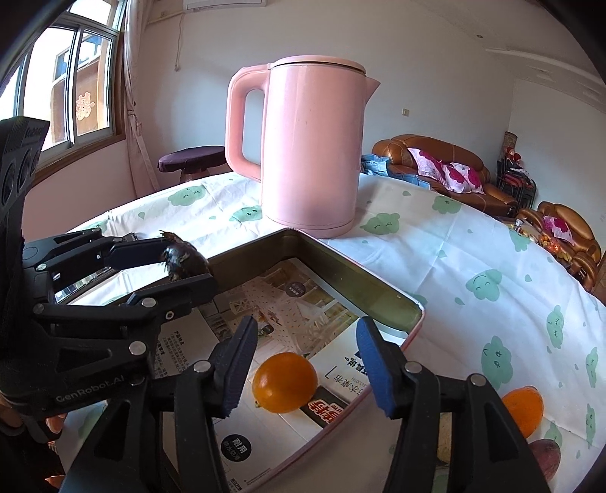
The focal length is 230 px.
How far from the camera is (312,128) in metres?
0.224

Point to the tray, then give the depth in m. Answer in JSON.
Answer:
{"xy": [363, 288], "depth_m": 0.187}

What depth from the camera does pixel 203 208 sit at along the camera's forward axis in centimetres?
34.1

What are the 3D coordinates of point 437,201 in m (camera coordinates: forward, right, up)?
(0.312, 0.204, 0.093)

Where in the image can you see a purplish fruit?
(545,455)

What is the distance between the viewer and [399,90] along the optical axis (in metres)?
1.991

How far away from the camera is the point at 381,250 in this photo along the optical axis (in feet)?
0.915

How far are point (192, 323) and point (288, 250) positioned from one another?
0.119 m

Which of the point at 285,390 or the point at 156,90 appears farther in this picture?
the point at 156,90

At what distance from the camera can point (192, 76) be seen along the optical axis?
1.469 m

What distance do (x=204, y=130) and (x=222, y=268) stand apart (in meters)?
2.281

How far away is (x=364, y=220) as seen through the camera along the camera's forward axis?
34.5 centimetres

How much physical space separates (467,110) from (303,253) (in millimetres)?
3745

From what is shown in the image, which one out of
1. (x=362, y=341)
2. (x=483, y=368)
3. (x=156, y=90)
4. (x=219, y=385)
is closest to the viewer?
(x=219, y=385)

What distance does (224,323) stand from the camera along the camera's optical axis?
0.585ft

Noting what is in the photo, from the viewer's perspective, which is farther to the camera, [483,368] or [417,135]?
[417,135]

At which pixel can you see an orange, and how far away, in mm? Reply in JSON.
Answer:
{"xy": [285, 382], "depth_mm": 116}

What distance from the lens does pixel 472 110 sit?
2.205 meters

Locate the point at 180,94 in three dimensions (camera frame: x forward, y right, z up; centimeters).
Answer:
(154.4, -118.9, 158.6)

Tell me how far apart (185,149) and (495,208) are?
342.8cm
